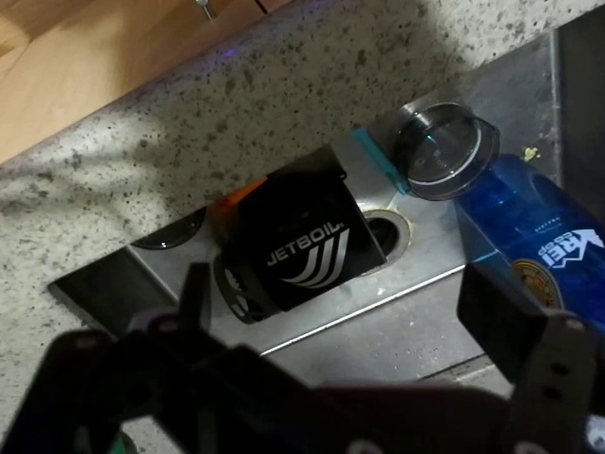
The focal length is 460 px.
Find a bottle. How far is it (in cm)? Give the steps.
Location: (580, 270)
Opposite edges: (530, 289), (589, 213)
Size in pixels = √((589 - 530)² + (289 - 213)²) = 96 px
Real size ≈ 9.3 cm
Distance from the camera = focal length · real size / size in pixels = 460 · 9.3 / 96 = 44.6 cm
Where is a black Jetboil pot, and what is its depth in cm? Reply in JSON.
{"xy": [300, 246], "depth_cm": 49.2}
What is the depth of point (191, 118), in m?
0.308
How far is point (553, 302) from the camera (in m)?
0.443
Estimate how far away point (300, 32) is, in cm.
28.5
